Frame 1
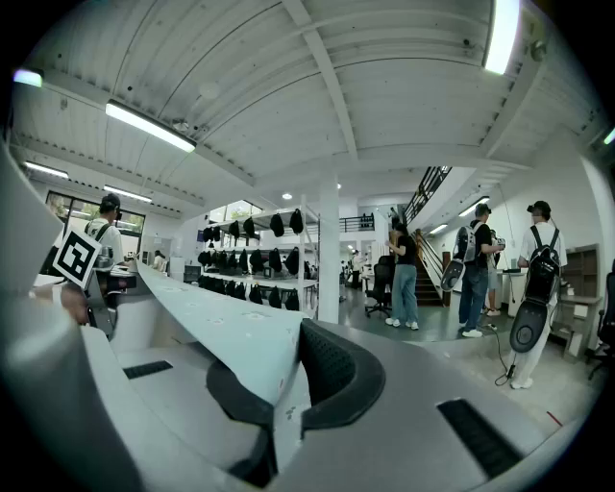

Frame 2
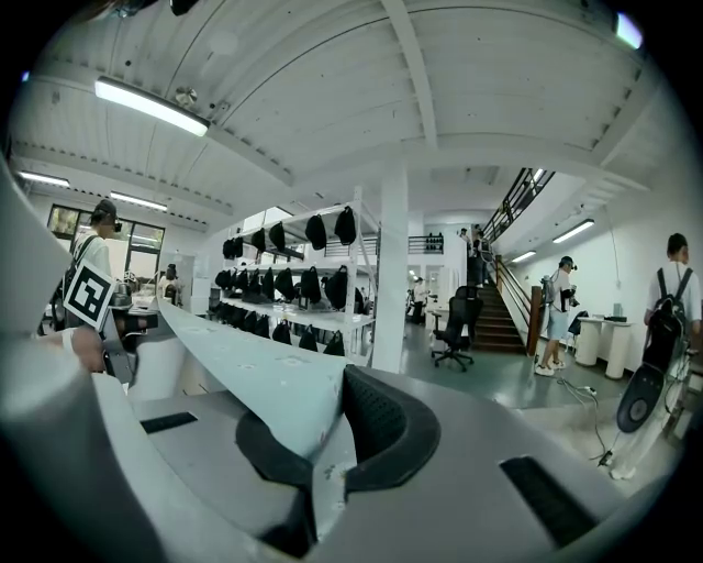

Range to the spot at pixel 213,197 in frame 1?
about 3.22m
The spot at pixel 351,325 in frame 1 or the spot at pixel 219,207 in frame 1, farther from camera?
the spot at pixel 219,207 in frame 1
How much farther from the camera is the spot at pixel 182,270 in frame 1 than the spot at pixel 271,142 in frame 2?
2.44m
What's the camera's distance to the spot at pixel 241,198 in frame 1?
about 2.89m
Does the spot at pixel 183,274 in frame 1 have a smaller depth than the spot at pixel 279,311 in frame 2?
nope
